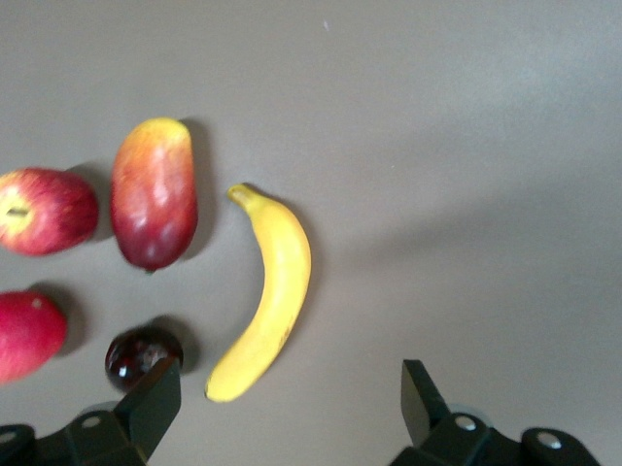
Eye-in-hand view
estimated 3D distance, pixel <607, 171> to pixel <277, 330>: 29.1 cm
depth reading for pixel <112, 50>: 31.6 cm
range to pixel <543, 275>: 31.2 cm
